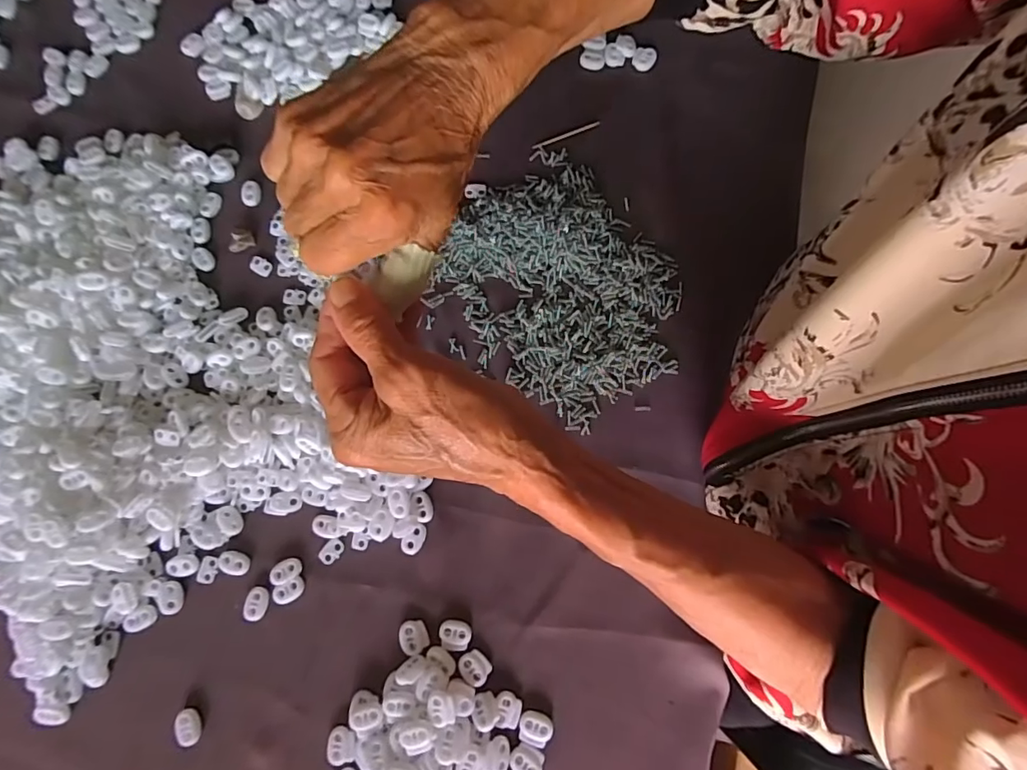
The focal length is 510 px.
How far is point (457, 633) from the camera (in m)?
0.354
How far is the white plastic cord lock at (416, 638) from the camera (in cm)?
36.0
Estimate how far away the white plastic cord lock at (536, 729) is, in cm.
34.0
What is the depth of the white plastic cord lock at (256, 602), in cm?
36.7
